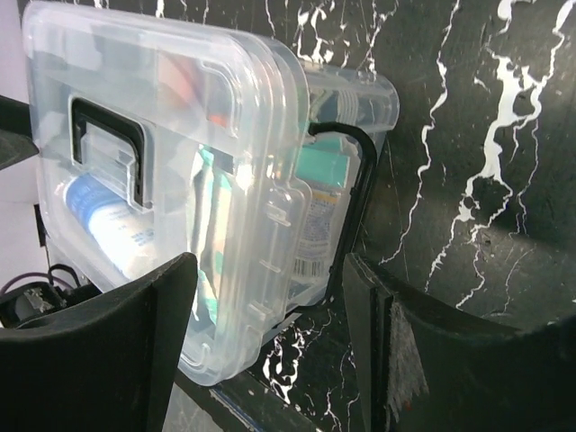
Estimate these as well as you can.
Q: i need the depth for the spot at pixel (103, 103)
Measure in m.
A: About 0.18 m
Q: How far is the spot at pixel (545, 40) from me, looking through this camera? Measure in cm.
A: About 17 cm
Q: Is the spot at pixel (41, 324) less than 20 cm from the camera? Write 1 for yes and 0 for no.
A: 1
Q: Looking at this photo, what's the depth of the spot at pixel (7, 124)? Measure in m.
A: About 0.28 m
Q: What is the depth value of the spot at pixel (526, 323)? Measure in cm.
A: About 20 cm
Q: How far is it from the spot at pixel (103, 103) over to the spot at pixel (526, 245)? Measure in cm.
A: About 24 cm
